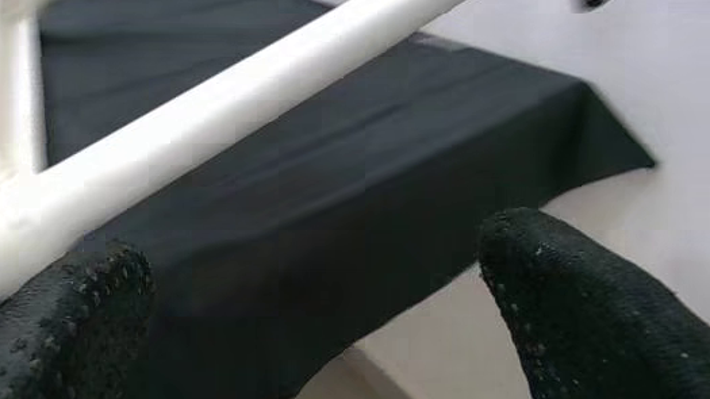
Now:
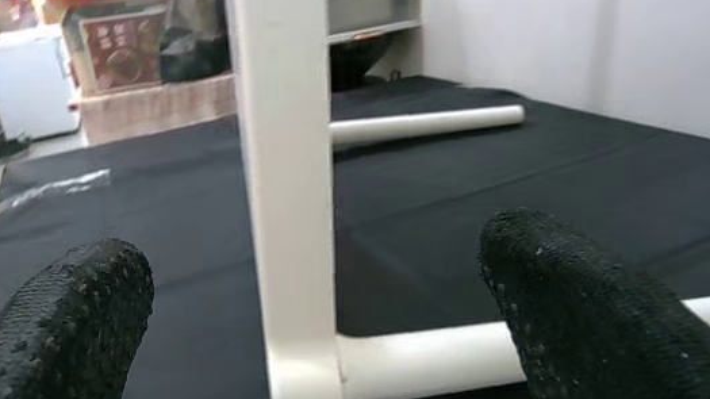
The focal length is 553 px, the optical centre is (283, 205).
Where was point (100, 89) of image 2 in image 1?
out of view
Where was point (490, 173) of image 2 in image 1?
[213, 45]
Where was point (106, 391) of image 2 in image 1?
on the gripper
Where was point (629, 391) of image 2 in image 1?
on the gripper
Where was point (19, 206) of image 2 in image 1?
out of view
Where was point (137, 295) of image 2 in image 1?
on the gripper
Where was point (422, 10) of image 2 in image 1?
out of view
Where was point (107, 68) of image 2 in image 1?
out of view
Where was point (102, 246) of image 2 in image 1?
on the gripper
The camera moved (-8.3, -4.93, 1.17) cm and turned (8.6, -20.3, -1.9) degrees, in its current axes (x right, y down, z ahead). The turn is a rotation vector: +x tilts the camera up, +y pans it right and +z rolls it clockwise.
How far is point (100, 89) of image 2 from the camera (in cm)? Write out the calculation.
Same point in image 1: out of view, so can't triangulate
Estimated depth ≈ 141.1 cm
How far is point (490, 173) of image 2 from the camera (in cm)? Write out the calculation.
Same point in image 1: (213, 45)
Lens distortion: small
With the camera's turn undone = (213, 45) rotated by (-8.6, 20.3, 1.9) degrees = (415, 131)
Shift in x = 415 - 490 = -75 px
Pixels from centre = 415 - 283 = 132 px
Depth = (focal length × move right - pixels from centre × move ahead) / shift = (553 × (-8.3) - 132 × 1.17) / (-75) = (-4589.9 - 154.44) / (-75) = -4744.34 / (-75) = 63.3 cm
